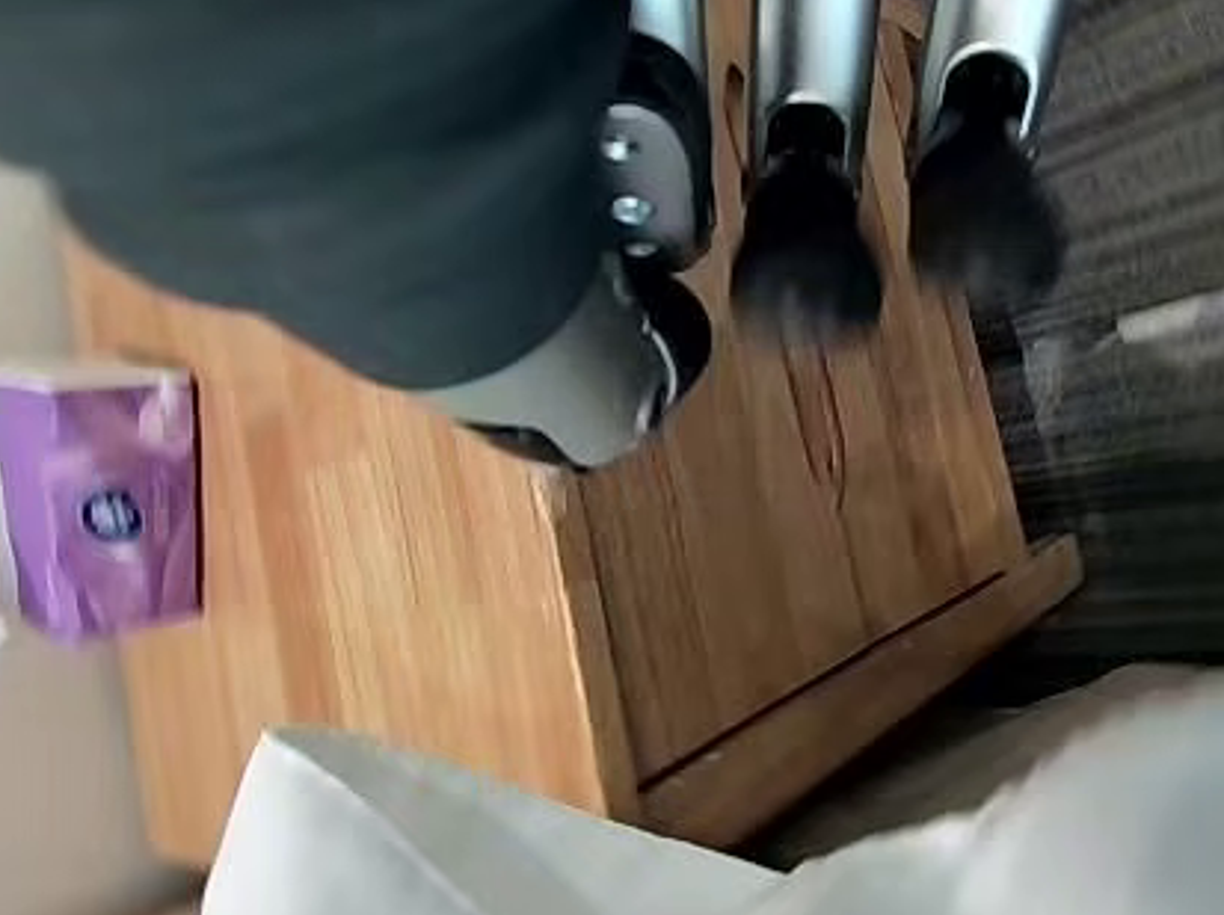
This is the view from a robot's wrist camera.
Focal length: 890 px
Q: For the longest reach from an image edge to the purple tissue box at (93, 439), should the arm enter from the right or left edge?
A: right
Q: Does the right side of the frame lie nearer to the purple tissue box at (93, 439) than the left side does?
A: no
